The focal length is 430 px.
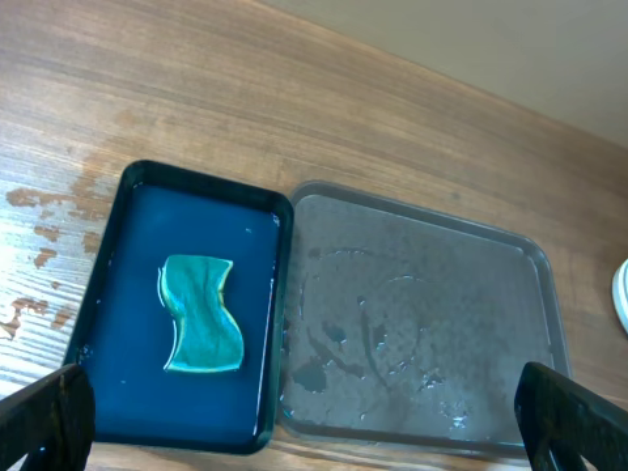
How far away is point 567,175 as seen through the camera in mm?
753

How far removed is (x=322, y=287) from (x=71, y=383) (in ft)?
1.360

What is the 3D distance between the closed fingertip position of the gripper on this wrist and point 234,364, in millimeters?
328

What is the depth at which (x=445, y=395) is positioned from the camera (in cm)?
49.4

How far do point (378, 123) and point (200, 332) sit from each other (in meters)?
0.410

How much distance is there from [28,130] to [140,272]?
0.669 feet

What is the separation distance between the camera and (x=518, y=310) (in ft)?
1.918

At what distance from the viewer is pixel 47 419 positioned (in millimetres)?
78

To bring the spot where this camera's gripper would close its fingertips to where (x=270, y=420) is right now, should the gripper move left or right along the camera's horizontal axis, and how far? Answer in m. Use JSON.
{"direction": "left", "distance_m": 0.039}

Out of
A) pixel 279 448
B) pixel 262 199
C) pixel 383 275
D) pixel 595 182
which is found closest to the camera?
pixel 279 448

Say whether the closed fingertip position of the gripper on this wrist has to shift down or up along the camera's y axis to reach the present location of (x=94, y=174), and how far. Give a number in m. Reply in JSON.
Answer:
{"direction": "up", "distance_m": 0.100}

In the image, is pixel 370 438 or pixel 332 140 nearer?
pixel 370 438

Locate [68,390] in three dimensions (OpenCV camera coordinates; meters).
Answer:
(-0.050, 0.032, 0.085)

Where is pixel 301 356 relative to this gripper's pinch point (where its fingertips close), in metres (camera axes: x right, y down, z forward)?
(-0.011, 0.095, 0.359)

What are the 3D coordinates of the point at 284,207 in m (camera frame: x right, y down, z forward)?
(-0.034, -0.032, 0.485)

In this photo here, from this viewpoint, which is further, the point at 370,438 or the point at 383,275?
the point at 383,275

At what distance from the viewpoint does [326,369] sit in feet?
1.502

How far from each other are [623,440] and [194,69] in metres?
0.596

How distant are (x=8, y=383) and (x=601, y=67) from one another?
912 mm

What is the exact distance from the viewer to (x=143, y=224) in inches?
17.69

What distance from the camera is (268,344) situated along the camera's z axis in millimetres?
440

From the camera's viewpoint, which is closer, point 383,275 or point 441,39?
point 383,275

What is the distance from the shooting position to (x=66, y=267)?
0.409 m

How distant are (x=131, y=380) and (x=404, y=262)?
13.54 inches

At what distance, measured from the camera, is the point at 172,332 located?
416mm

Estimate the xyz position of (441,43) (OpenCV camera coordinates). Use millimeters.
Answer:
(209, -314, 697)

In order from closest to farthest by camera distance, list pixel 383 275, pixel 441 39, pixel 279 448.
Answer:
pixel 279 448
pixel 383 275
pixel 441 39
